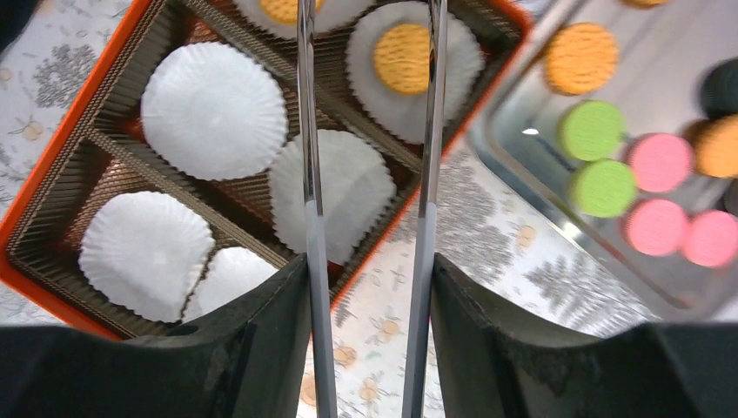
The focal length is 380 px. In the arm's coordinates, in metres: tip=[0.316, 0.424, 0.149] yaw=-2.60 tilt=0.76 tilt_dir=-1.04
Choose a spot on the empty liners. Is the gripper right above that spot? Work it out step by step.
Empty liners: pixel (215, 110)
Going straight down, the gripper lands at: (370, 221)
Error right in the picture ≈ -0.111 m
Error up in the picture ≈ 0.079 m
Picture right, in the arm's axes = (cos(yaw), sin(yaw)) = (cos(-2.60), sin(-2.60)) = (-0.857, -0.516)
Picture up, in the arm's axes = (-sin(yaw), cos(yaw)) = (0.516, -0.857)
Move = error right · picture right + error up · picture up = -0.111 · (-0.857, -0.516) + 0.079 · (0.516, -0.857) = (0.136, -0.010) m
New position = tip + move = (0.316, 0.424) + (0.136, -0.010) = (0.452, 0.414) m
Distance to move = √(0.136² + (-0.010)²) = 0.136 m
Lined up (within 0.02 m)? 0.136 ≥ 0.02, so no
